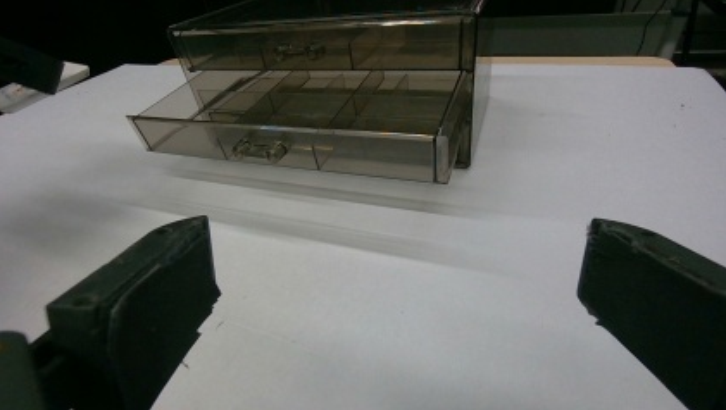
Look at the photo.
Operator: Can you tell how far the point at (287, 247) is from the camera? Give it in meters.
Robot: About 0.23 m.
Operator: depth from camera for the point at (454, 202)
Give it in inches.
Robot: About 9 in.
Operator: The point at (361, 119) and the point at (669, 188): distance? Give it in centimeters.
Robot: About 20 cm.
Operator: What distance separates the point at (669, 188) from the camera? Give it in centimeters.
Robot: About 23 cm.
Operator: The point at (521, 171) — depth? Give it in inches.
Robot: About 10 in.
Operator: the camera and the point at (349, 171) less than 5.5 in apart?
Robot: No.
